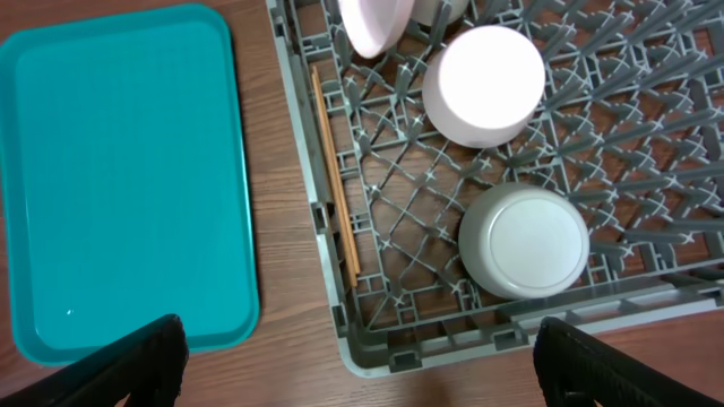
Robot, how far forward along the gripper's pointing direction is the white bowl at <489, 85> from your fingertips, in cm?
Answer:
Roughly 28.3 centimeters ahead of the tips.
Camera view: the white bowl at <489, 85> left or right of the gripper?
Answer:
That's right.
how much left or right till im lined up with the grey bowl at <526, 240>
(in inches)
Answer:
5.9 inches to the right or so.
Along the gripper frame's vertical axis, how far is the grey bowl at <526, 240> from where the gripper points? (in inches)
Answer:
It's 3.8 inches down in the gripper's frame.
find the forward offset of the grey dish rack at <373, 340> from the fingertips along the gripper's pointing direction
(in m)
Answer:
Around 0.220 meters forward.
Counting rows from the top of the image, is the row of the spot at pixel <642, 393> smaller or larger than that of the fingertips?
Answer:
The row number is larger for the spot at pixel <642, 393>.
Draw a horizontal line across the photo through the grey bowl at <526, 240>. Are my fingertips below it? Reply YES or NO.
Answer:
YES.
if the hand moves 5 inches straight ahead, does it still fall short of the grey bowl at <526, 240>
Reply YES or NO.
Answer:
YES.
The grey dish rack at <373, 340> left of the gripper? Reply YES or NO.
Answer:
NO.
